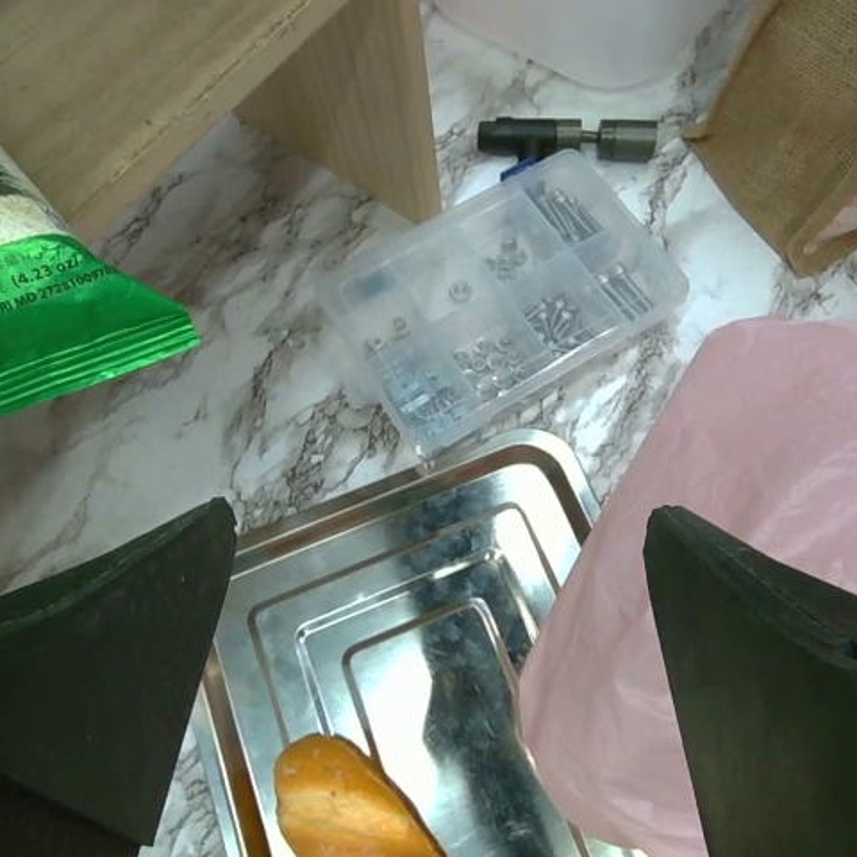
As seen from the camera, a string stretched from the gripper to the packet at pixel (13, 320) would run in which direction, left or right?
a: right
b: left
b
If the gripper moved sideways into the packet at pixel (13, 320), which side of the gripper, right or left, would lead into the contact, as the camera sees it?
a: right
b: left
b
